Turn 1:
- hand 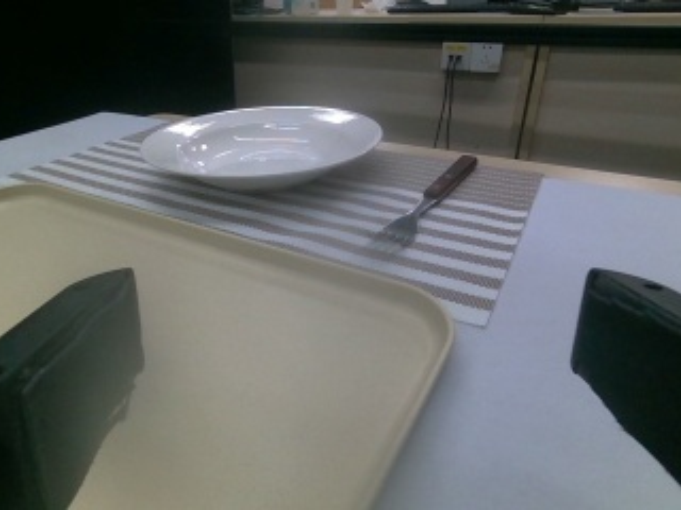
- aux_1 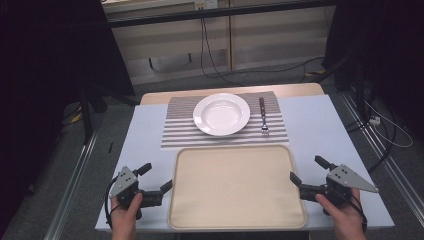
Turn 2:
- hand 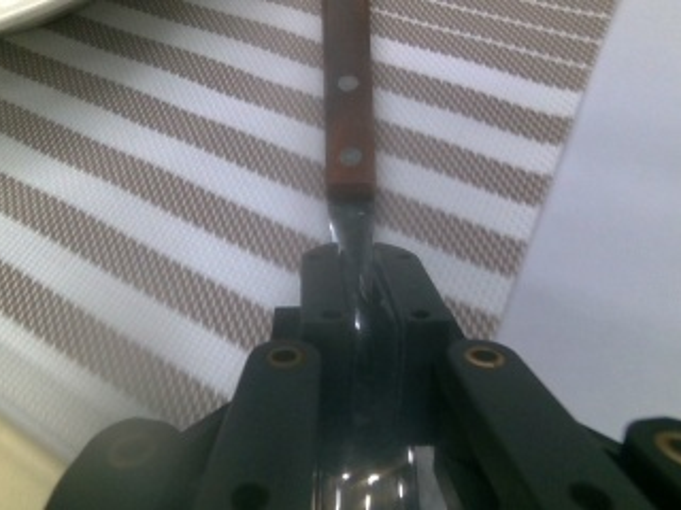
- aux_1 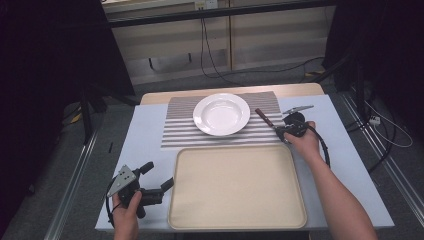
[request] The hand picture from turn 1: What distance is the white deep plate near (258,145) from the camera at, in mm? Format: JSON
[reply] {"value_mm": 468}
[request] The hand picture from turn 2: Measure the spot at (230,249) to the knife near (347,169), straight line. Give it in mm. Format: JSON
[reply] {"value_mm": 38}
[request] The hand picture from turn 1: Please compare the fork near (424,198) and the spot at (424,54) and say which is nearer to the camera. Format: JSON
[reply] {"value": "fork near (424,198)"}
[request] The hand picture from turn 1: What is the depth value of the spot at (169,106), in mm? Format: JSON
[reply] {"value_mm": 1173}
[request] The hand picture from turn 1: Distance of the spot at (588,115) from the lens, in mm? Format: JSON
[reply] {"value_mm": 1367}
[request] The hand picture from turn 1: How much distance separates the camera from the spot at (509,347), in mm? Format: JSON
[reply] {"value_mm": 220}
